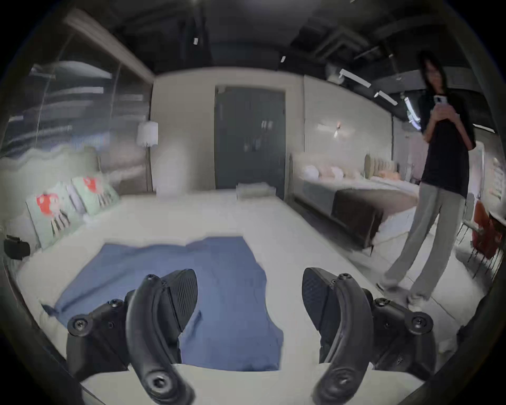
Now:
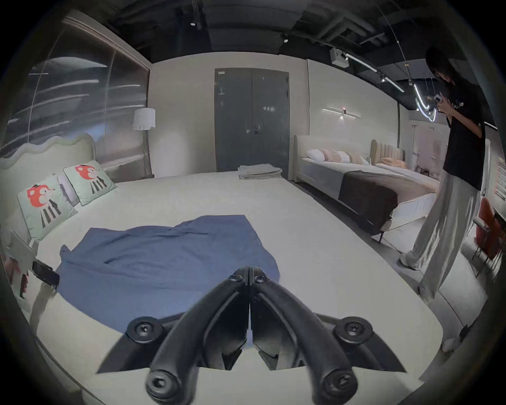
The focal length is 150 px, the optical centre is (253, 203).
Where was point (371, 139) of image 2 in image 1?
[365, 153]
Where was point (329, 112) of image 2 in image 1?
[324, 128]
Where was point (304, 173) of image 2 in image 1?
[299, 190]
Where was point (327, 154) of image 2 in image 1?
[322, 170]
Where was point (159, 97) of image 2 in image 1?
[162, 111]
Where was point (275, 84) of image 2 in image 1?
[272, 101]
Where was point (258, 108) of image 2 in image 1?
[256, 126]
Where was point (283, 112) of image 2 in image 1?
[279, 129]
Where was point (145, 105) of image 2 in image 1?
[148, 118]
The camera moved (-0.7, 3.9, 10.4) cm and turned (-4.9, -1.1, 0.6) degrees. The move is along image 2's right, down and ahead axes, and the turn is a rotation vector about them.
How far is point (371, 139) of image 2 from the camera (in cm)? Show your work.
Same point in image 1: (365, 153)
Lens distortion: too large to triangulate
Depth by eye ≈ 291.9 cm
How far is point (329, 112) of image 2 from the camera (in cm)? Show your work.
Same point in image 1: (324, 128)
Lens distortion: too large to triangulate
Depth by eye ≈ 259.6 cm
